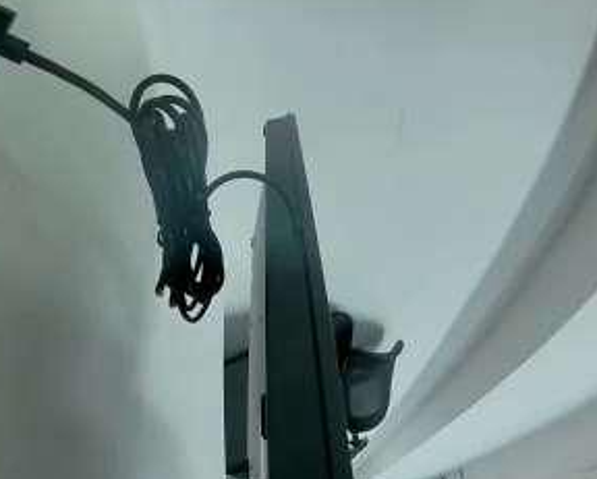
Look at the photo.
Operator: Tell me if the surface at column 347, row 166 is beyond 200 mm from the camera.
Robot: Yep.
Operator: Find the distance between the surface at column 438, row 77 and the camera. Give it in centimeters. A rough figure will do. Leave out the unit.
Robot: 40
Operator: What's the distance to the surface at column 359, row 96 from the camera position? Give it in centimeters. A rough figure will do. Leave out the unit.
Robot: 41
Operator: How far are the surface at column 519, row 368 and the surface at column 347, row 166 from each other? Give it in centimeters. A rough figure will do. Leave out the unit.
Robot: 79
